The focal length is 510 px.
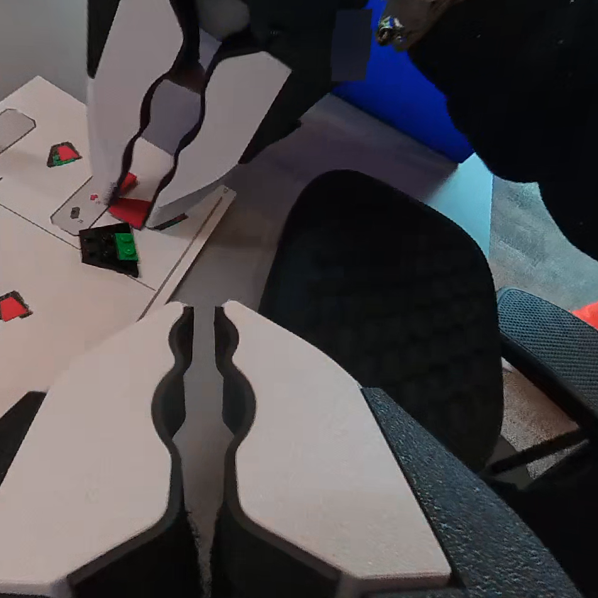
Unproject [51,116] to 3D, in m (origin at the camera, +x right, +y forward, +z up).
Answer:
(-0.133, 0.257, 0.097)

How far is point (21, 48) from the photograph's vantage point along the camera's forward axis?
27.8 centimetres

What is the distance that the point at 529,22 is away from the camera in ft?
0.82

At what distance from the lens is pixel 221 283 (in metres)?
0.24

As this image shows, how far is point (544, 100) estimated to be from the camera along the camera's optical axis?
268 mm

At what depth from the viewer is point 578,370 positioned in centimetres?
40.2

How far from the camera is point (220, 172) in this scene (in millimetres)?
218

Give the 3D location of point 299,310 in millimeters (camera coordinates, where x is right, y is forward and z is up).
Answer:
(-3, 233, -6)

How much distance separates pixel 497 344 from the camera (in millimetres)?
282

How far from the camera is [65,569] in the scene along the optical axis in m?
0.06

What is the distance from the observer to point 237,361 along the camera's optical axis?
0.10 m
